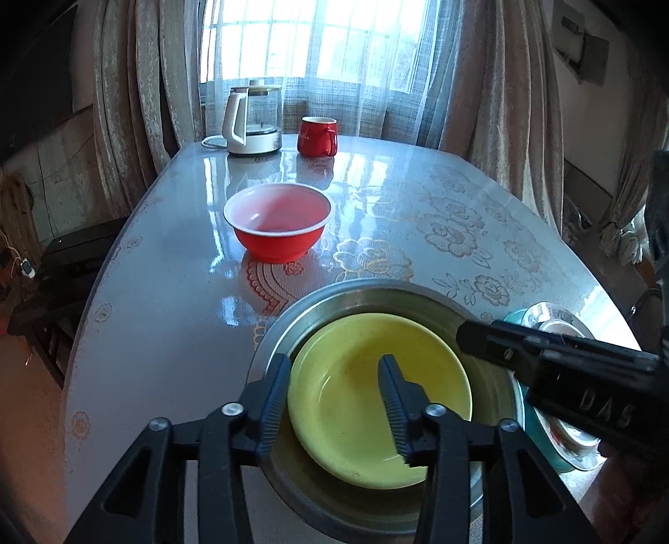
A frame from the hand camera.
- How far is it from pixel (x=532, y=391) over to pixel (x=381, y=488)?
A. 0.037 m
B. 0.092 m
C. 0.058 m
- B
- Along the viewing direction, how far away is pixel (x=297, y=92)?
A. 1.726 m
B. 0.793 m
C. 3.758 m
- B
- Distance to pixel (x=381, y=488) exceeds distance to pixel (x=470, y=434) by how much?
A. 0.019 m
B. 0.038 m
C. 0.027 m
- B
- Give the depth of pixel (x=440, y=357) relative to the camera.
A. 0.165 m
B. 0.341 m
- A
- Depth to pixel (x=279, y=275), please.
A. 0.667 m
B. 0.412 m
C. 1.081 m
D. 0.254 m
- D
- Which is nearer in depth, pixel (x=322, y=109) or pixel (x=532, y=391)?
A. pixel (x=532, y=391)
B. pixel (x=322, y=109)
- A
